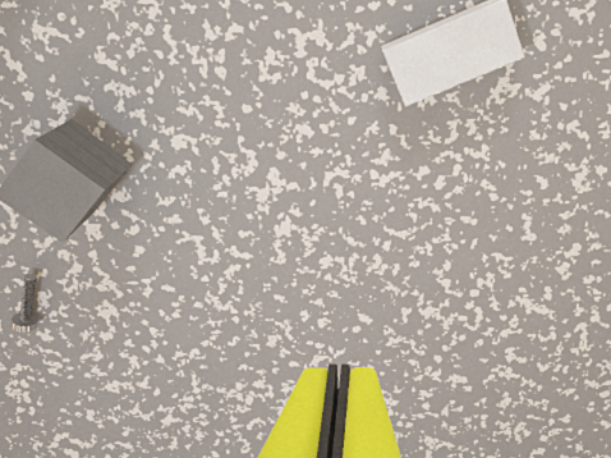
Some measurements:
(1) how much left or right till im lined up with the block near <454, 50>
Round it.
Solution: 5cm right.
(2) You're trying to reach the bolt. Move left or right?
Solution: Left.
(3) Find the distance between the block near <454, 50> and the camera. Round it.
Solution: Approximately 39cm.
